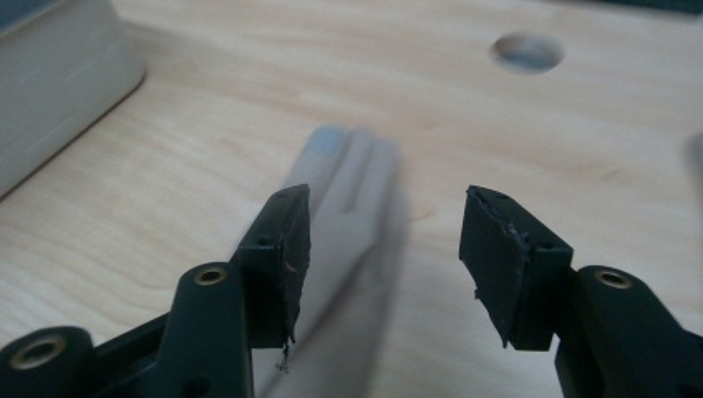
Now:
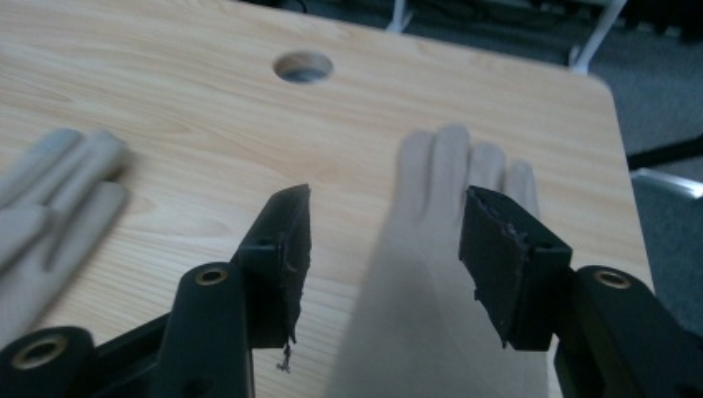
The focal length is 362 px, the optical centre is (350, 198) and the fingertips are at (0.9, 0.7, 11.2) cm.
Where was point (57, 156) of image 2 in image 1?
[337, 160]
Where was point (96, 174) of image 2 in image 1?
[389, 178]
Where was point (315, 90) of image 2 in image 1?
[551, 81]
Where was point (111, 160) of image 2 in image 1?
[394, 161]
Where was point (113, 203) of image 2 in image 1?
[401, 208]
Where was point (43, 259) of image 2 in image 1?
[376, 269]
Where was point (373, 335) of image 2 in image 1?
out of view
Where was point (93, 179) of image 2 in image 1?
[389, 183]
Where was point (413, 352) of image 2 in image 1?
out of view
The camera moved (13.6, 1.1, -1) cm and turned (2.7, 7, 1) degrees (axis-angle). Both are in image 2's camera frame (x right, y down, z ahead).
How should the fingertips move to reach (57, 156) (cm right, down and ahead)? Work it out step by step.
Same point in image 1: (337, 160)
Lens distortion: small
Corrected for the turn = (337, 160) rotated by (-2.7, -7, -1) degrees = (292, 177)
Parallax in x = 292 − 57 = 235 px
Pixels from centre = 292 − 350 = -58 px
Depth = (focal length × move right − pixels from centre × move ahead) ÷ parallax = (362 × 13.6 − (-58) × (-1)) ÷ 235 = (4923.2 − 58) ÷ 235 = 4865.2 ÷ 235 = 20.7 cm
Right of the camera ≈ -17.0 cm
Down from the camera ≈ -2.4 cm
From the fingertips = (right, down, depth) − fingertips = (-17.0, -2.4, 20.7) − (0.9, 0.7, 11.2) = (-17.9, -3.1, 9.5) cm
Between the fingers? no
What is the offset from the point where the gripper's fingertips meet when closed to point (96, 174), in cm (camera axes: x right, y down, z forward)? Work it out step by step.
Same point in image 1: (389, 178)
Lens distortion: small
Corrected for the turn = (389, 178) rotated by (-2.7, -7, -1) degrees = (344, 195)
Parallax in x = 344 − 96 = 248 px
Pixels from centre = 344 − 350 = -6 px
Depth = (focal length × move right − pixels from centre × move ahead) ÷ parallax = (362 × 13.6 − (-6) × (-1)) ÷ 248 = (4923.2 − 6) ÷ 248 = 4917.2 ÷ 248 = 19.8 cm
Right of the camera ≈ -14.1 cm
Down from the camera ≈ -1.3 cm
From the fingertips = (right, down, depth) − fingertips = (-14.1, -1.3, 19.8) − (0.9, 0.7, 11.2) = (-15.0, -2.0, 8.6) cm
Between the fingers? no
